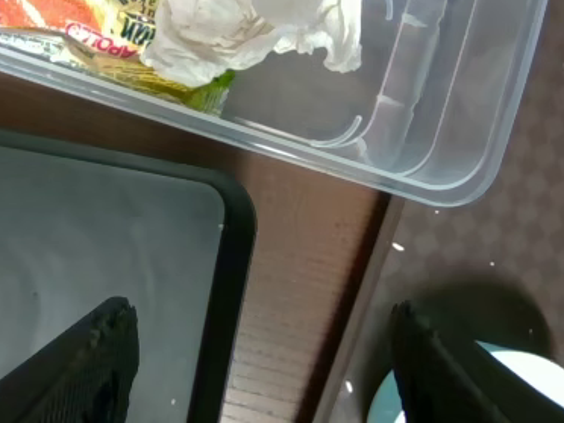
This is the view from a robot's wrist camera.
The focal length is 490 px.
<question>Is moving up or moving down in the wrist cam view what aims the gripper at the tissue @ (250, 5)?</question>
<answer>Up.</answer>
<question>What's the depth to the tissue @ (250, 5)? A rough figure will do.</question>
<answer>Approx. 19cm.</answer>
